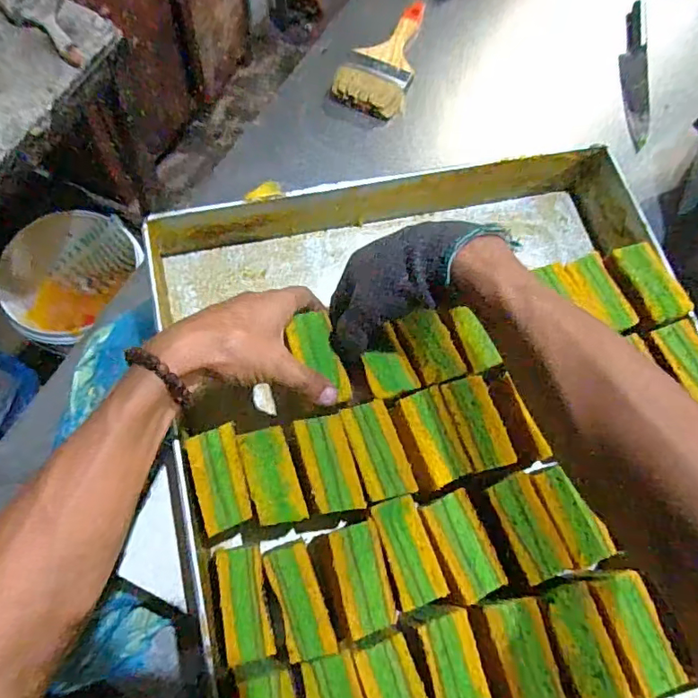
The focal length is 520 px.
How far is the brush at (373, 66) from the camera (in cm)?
72.9
